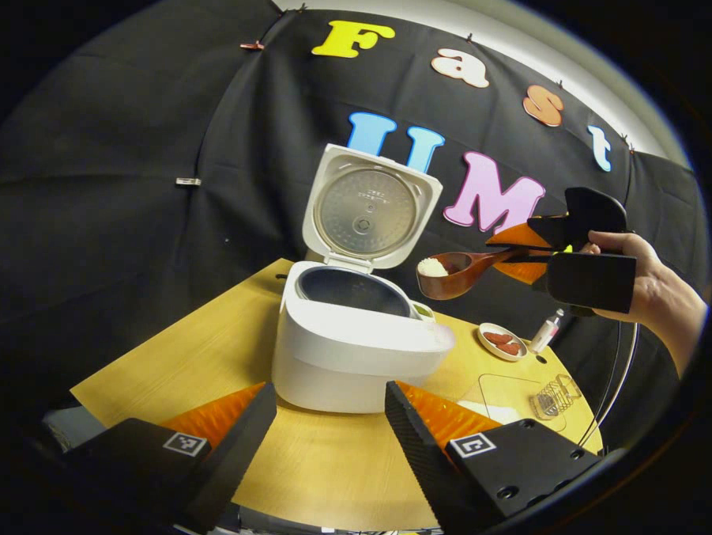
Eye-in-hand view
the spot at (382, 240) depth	51.9 cm.
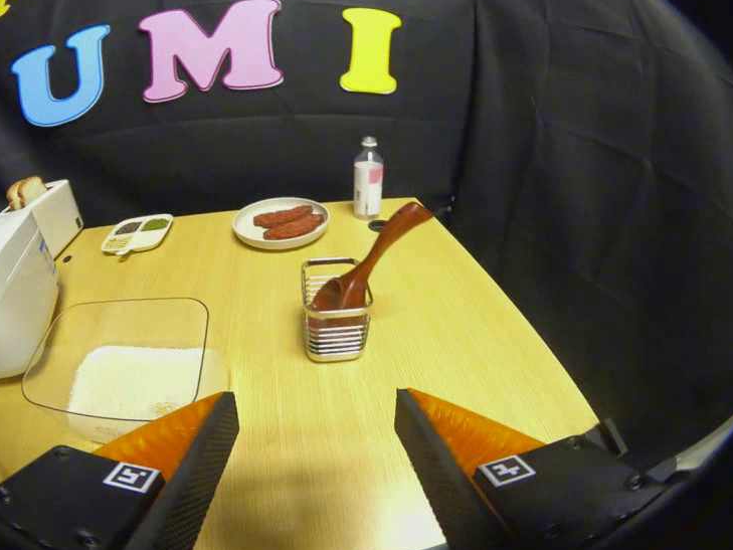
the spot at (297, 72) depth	64.2 cm.
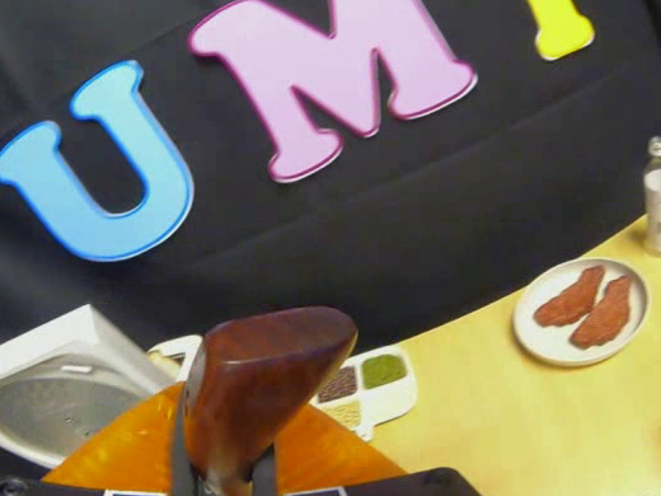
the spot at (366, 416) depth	54.1 cm.
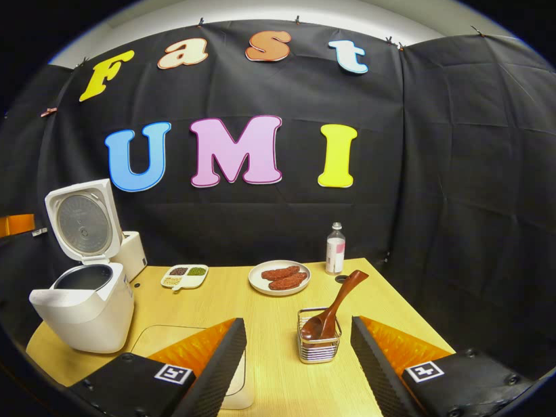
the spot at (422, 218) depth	82.3 cm.
